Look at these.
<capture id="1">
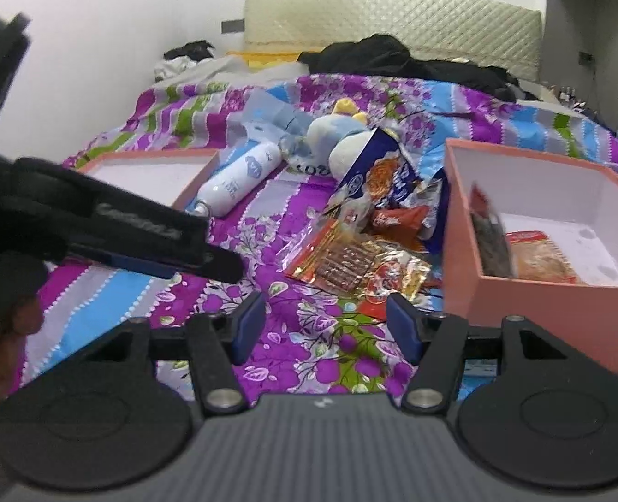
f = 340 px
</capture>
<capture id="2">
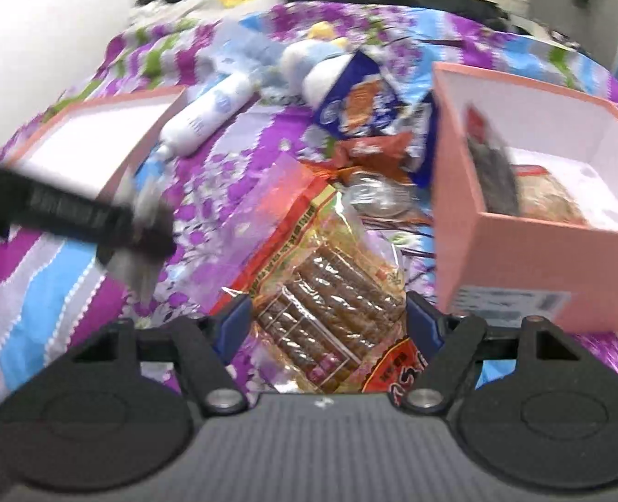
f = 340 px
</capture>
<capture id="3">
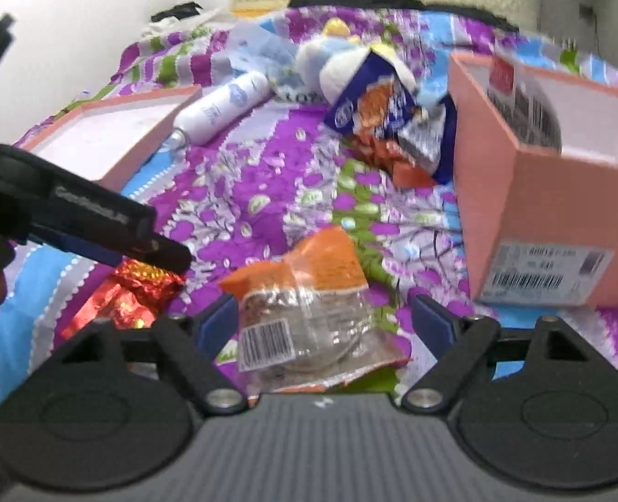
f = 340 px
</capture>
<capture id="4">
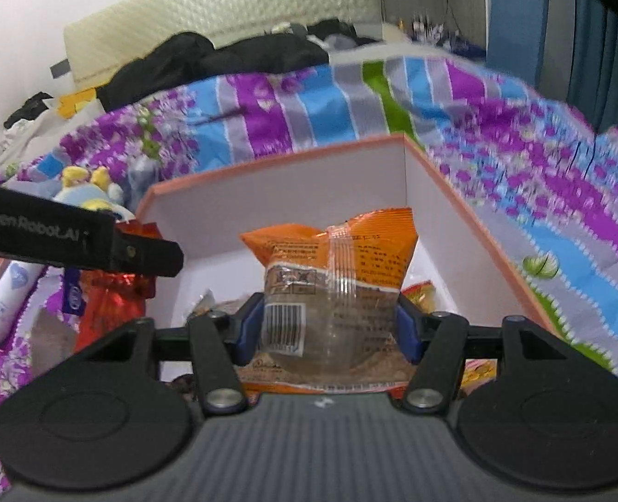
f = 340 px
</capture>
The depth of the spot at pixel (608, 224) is thirty-three centimetres.
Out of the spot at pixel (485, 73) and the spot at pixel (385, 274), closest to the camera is the spot at pixel (385, 274).
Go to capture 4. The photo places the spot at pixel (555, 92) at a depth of one hundred fifty-three centimetres.
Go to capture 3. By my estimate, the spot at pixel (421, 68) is fifty-nine centimetres from the camera.
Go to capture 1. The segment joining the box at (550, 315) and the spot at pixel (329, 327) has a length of twenty centimetres.
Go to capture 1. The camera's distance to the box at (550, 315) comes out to twenty-two centimetres.
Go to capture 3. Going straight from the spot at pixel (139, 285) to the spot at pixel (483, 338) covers twenty-two centimetres.
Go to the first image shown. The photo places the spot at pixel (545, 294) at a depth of twenty-one centimetres.
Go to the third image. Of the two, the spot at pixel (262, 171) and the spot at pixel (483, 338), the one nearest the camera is the spot at pixel (483, 338).
